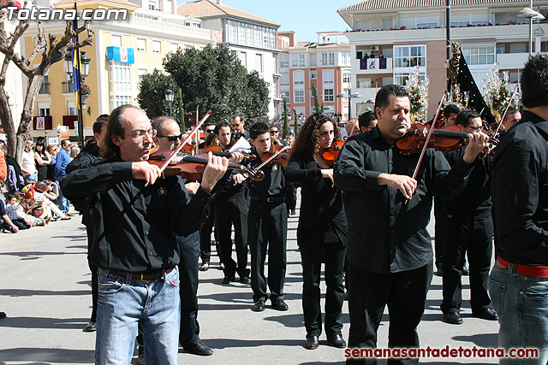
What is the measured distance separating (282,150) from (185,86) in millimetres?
45176

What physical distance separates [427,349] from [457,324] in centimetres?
90

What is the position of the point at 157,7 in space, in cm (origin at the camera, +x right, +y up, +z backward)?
(-1441, 2180, -7044)

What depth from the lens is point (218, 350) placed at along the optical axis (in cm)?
518

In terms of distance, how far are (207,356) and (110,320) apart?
84.3 inches

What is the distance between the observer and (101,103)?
54344mm

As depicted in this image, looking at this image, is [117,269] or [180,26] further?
[180,26]

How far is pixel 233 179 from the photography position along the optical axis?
4723mm

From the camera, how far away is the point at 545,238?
276 centimetres

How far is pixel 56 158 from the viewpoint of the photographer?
54.0ft

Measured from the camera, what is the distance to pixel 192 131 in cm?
393

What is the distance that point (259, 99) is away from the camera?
5616 cm

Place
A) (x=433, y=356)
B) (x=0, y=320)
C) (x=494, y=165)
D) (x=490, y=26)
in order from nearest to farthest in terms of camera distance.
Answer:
(x=494, y=165) → (x=433, y=356) → (x=0, y=320) → (x=490, y=26)

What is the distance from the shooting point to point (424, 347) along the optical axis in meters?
5.04

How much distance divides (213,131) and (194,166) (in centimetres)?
498

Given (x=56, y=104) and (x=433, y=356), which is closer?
(x=433, y=356)

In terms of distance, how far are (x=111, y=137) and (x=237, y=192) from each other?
4.49m

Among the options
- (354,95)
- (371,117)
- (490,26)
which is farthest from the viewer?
(490,26)

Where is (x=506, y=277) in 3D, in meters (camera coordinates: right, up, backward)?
(1.21, -0.50, -2.96)

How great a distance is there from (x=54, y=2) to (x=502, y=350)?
59169mm

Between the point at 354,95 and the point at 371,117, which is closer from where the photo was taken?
the point at 371,117

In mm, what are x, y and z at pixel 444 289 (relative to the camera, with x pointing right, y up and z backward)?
(1777, -1113, -5898)

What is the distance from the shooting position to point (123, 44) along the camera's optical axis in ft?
182
